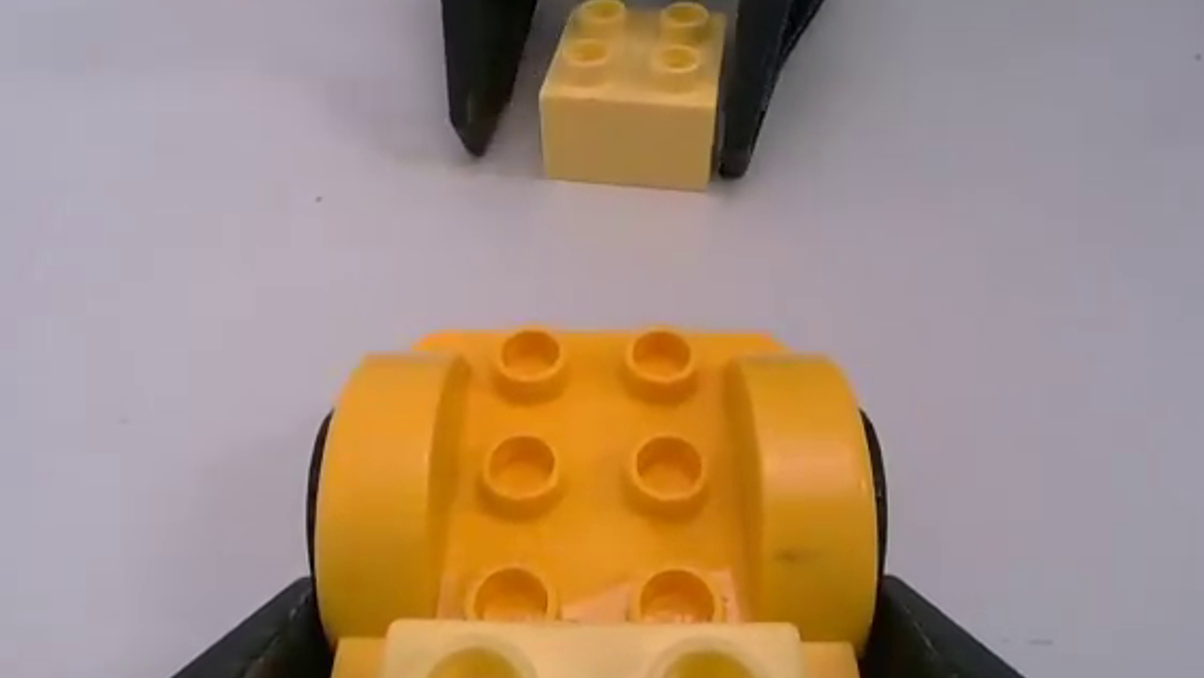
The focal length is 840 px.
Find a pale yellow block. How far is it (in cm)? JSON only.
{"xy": [629, 93], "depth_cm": 14.9}
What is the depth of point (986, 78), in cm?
18.5
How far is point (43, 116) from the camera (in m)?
0.186
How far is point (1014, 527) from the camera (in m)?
0.112
